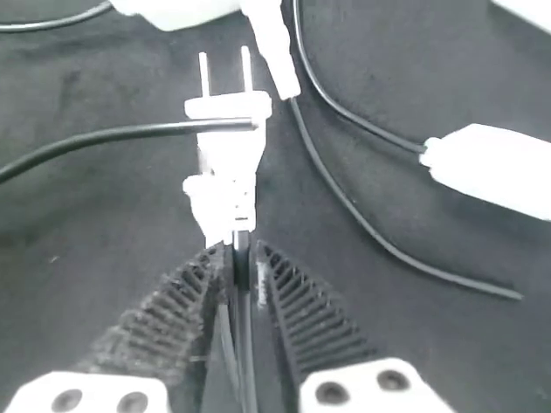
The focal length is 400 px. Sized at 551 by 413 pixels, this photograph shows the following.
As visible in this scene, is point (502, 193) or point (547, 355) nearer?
point (502, 193)

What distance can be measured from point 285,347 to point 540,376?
0.455 feet

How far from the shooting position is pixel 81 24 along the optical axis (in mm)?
151

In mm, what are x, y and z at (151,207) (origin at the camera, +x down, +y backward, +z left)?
(0, -159, 50)

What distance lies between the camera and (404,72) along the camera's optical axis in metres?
0.153

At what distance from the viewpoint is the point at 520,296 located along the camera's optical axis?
0.162m

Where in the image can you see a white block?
(172,7)

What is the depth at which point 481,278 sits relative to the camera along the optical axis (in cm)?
16.2

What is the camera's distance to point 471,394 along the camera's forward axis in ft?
0.548

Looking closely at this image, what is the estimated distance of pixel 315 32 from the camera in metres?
0.151

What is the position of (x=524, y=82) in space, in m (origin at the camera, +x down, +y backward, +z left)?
(-0.048, -0.153, -0.096)

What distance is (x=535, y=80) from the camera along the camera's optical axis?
15.3cm

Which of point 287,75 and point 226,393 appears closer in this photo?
point 287,75

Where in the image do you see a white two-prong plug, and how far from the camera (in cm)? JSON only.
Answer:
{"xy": [225, 147], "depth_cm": 13.0}

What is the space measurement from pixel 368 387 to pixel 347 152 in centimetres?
9.9

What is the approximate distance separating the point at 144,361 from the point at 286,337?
0.101 ft

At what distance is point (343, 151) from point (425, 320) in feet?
0.252

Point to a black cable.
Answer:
(92,141)

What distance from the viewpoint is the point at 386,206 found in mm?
159
